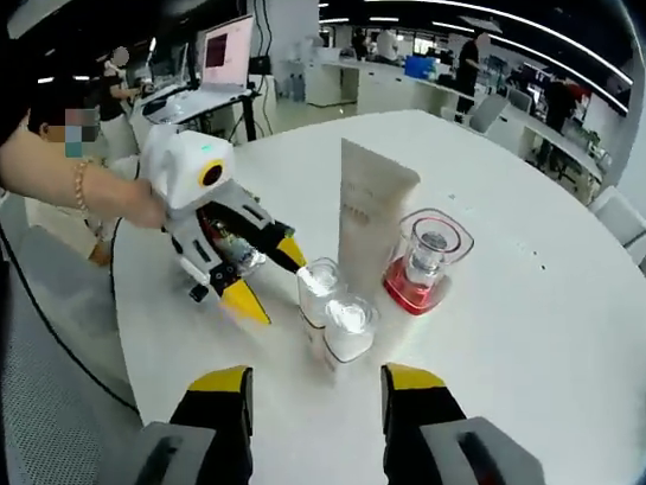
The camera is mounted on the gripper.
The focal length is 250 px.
[request] Next: point x=358, y=429 or the red collar at x=423, y=263, which is closer to the camera?
[reply] The red collar at x=423, y=263 is in front.
[request] Next: the tall white tube at x=370, y=203 or point x=221, y=377, which is closer to the camera?
[reply] Point x=221, y=377 is in front.
[request] Next: point x=327, y=117 or point x=231, y=339, which is closer to the camera?
[reply] Point x=231, y=339 is in front.
[request] Next: point x=237, y=112 or point x=270, y=58, which is closer to the camera?
[reply] Point x=237, y=112 is in front.
